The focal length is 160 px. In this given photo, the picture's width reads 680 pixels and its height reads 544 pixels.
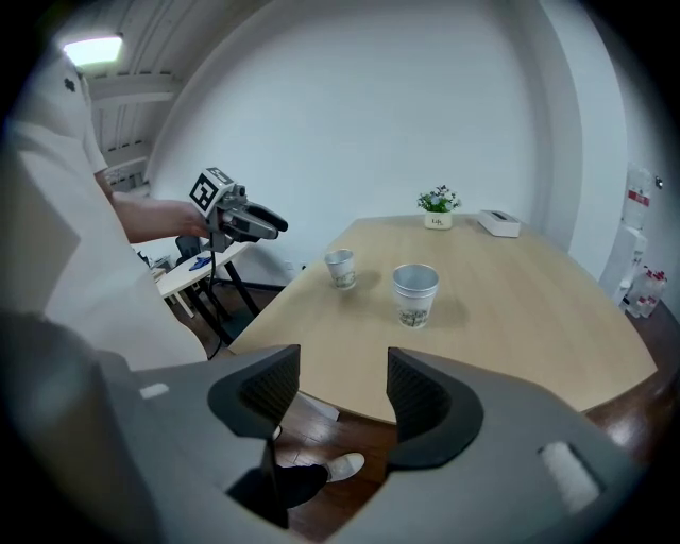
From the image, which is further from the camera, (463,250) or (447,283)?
(463,250)

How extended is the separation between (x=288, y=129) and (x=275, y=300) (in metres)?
1.15

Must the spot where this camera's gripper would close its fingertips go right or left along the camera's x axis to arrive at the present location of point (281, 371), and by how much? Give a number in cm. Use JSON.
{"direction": "left", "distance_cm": 2.4}

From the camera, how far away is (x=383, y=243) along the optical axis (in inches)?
24.21

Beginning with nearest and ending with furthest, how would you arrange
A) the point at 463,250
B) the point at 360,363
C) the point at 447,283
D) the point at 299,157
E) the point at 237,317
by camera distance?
the point at 360,363
the point at 447,283
the point at 463,250
the point at 299,157
the point at 237,317

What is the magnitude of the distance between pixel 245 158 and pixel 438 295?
161.8 cm

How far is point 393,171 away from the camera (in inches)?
31.71

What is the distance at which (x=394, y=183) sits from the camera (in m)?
0.84

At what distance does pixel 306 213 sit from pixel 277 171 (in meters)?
0.40

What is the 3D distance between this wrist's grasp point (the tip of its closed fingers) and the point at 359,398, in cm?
15.8

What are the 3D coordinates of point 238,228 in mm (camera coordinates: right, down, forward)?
(-189, -77, 263)

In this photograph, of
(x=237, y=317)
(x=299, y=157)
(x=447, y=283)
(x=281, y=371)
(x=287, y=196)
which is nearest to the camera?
(x=281, y=371)

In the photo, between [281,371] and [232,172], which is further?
[232,172]

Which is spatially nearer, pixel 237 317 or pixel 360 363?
pixel 360 363

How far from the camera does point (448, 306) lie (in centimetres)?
29.2

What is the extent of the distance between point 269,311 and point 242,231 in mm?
223

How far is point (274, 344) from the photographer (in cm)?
30.0

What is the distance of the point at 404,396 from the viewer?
6.8 cm

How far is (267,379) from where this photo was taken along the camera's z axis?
0.06 meters

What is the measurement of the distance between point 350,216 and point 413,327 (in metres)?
0.92

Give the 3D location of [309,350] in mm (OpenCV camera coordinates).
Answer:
(-57, 149, 279)

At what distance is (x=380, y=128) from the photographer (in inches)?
27.57

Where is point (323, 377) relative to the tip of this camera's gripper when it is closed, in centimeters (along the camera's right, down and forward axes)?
(-2.0, 11.9, 12.2)

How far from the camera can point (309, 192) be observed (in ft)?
3.50

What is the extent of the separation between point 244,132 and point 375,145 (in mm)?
1085

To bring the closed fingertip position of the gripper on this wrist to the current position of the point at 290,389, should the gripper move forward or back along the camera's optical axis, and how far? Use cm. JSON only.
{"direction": "back", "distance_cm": 2.6}

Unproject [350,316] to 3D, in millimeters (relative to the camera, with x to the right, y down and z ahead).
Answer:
(20, 98, 334)
